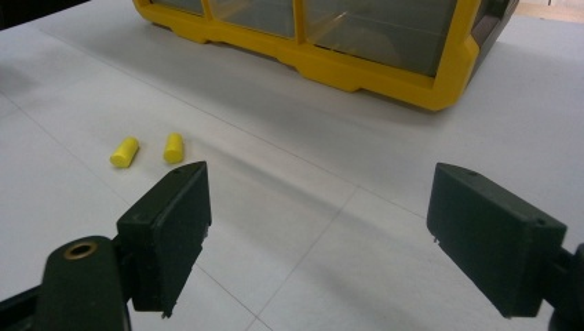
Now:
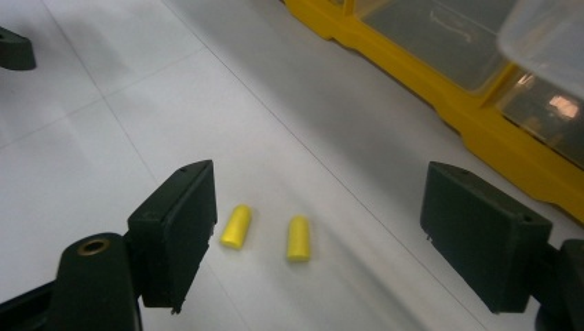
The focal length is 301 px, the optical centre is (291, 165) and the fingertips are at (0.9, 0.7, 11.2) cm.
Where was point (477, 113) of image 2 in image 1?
[298, 47]
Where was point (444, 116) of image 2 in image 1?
[284, 61]
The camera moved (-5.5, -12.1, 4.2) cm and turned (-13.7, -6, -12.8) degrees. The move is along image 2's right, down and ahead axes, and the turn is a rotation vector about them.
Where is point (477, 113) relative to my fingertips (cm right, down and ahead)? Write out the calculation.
Same point in image 1: (298, 47)
Lens distortion: small
Corrected for the turn = (298, 47) rotated by (13.7, 6, 12.8) degrees = (372, -39)
Parallax in y = -39 - 113 = -152 px
Pixels from centre = -39 - 165 = -204 px
Depth = (focal length * move down - pixels from centre * move ahead) / parallax = (301 * (-12.1) - (-204) * 4.2) / (-152) = (-3642.1 - (-856.8)) / (-152) = -2785.3 / (-152) = 18.3 cm
Right of the camera = (x - centre x) * depth / focal length = (477 - 291) * 18.3 / 301 = 11.3 cm
Down from the camera = (y - centre y) * depth / focal length = (113 - 165) * 18.3 / 301 = -3.2 cm
From the fingertips = (right, down, depth) - fingertips = (11.3, -3.2, 18.3) - (0.9, 0.7, 11.2) = (10.4, -3.9, 7.1) cm
Between the fingers? no
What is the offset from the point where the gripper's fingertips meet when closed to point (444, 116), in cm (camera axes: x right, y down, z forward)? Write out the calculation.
Same point in image 1: (284, 61)
Lens distortion: small
Corrected for the turn = (284, 61) rotated by (13.7, 6, 12.8) degrees = (352, -24)
Parallax in y = -24 - 116 = -140 px
Pixels from centre = -24 - 165 = -189 px
Depth = (focal length * move down - pixels from centre * move ahead) / parallax = (301 * (-12.1) - (-189) * 4.2) / (-140) = (-3642.1 - (-793.8)) / (-140) = -2848.3 / (-140) = 20.3 cm
Right of the camera = (x - centre x) * depth / focal length = (444 - 291) * 20.3 / 301 = 10.3 cm
Down from the camera = (y - centre y) * depth / focal length = (116 - 165) * 20.3 / 301 = -3.3 cm
From the fingertips = (right, down, depth) - fingertips = (10.3, -3.3, 20.3) - (0.9, 0.7, 11.2) = (9.4, -4.0, 9.1) cm
Between the fingers? no
